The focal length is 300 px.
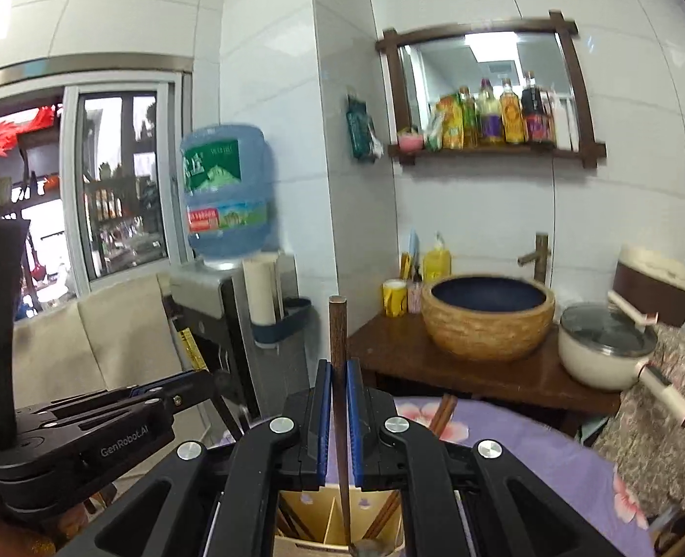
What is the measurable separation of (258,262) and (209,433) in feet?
2.708

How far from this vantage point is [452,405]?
22.3 cm

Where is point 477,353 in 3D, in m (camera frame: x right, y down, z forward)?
(0.322, 0.176, 0.644)

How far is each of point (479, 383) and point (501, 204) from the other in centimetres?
61.2

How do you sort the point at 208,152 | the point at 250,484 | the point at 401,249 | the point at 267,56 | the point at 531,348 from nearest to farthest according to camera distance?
the point at 250,484
the point at 531,348
the point at 208,152
the point at 267,56
the point at 401,249

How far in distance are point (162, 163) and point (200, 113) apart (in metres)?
0.247

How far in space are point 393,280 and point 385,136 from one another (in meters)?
0.540

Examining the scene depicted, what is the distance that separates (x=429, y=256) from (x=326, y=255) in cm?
38.8

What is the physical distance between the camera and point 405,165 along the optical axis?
1.057m

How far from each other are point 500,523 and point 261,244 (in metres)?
0.895

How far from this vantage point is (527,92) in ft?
2.115

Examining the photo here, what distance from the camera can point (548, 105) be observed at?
2.056ft

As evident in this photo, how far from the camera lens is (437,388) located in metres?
0.702

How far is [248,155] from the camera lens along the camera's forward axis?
0.759 metres

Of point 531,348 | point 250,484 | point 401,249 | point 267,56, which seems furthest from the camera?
point 401,249

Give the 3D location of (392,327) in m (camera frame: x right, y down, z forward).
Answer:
(0.159, 0.155, 0.941)

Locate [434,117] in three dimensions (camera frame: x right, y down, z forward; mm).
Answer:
(308, -544, 871)

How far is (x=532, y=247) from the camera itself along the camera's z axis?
863mm

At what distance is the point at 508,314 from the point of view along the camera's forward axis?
1.961ft

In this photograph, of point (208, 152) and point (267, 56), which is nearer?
point (208, 152)

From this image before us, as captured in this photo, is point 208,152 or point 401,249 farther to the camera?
point 401,249

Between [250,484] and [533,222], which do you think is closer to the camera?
[250,484]

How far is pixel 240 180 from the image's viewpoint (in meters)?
0.753
